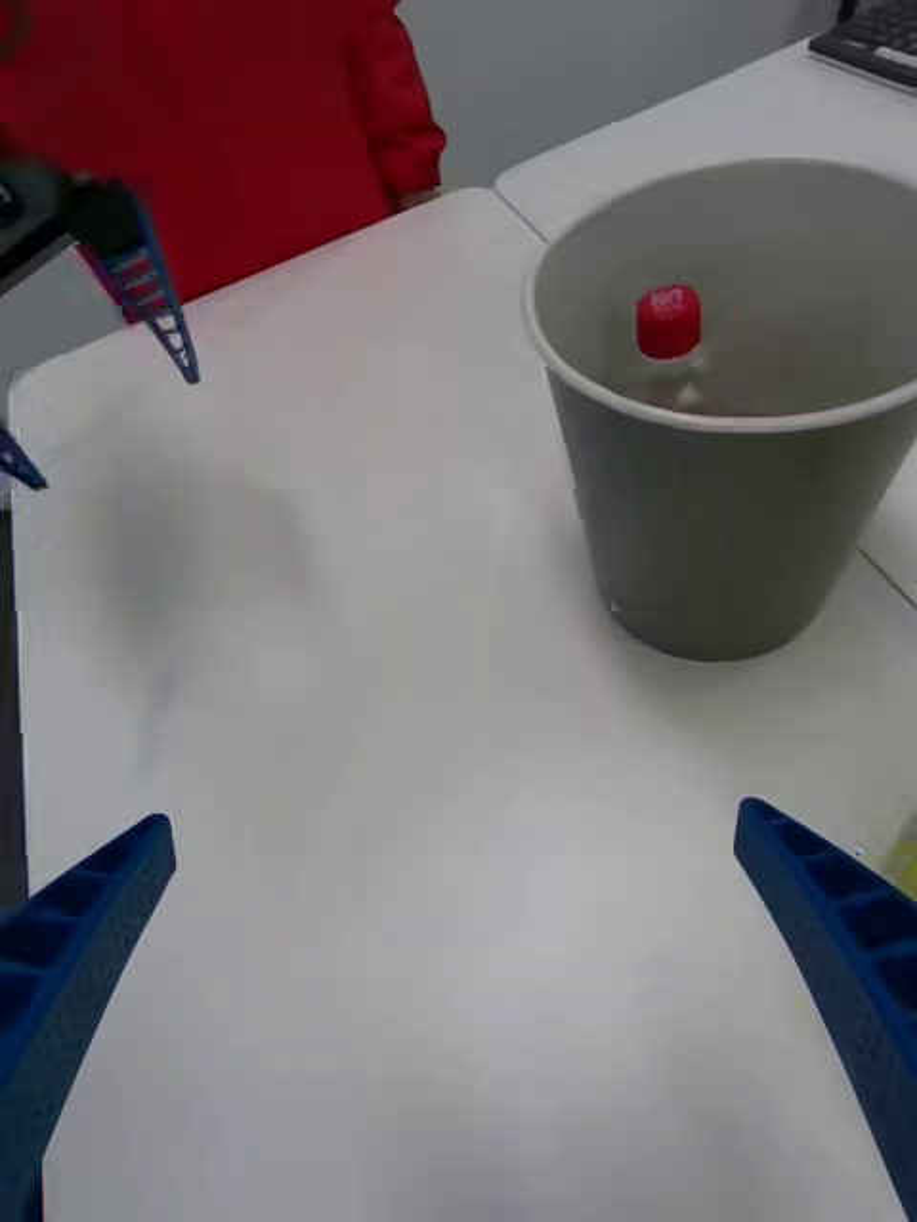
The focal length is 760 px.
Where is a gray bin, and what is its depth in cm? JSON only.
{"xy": [738, 535], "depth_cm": 35.7}
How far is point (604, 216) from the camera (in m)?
0.41
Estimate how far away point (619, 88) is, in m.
1.58
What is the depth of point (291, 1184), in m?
0.37
